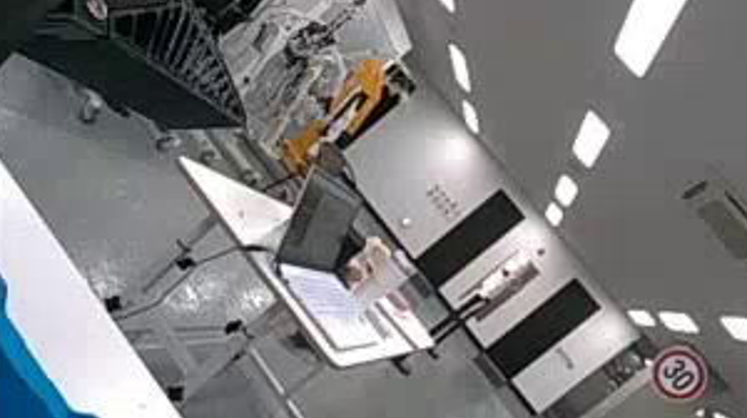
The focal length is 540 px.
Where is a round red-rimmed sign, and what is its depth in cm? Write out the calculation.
Pixel: (678, 369)
Opposite edges: (679, 347), (679, 401)
Apparent size = 401 − 347 = 54 px
Actual size ≈ 46.6 cm
Distance from the camera = focal length × actual size / apparent size = 540 × 46.6 / 54 = 466.0 cm
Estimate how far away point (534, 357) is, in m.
9.213
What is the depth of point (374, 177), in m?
8.337
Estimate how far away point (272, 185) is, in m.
4.682
